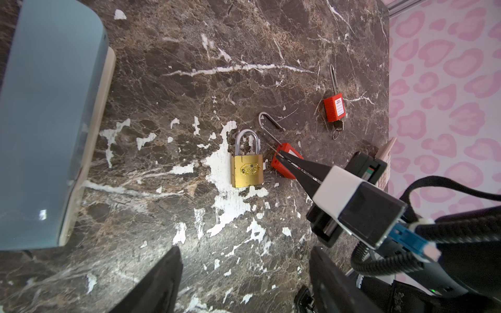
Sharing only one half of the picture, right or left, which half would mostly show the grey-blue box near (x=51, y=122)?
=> left
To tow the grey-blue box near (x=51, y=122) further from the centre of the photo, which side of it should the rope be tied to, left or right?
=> left
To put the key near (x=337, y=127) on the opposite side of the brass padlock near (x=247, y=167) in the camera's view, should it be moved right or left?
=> left
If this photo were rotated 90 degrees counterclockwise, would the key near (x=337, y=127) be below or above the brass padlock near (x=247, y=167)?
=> above
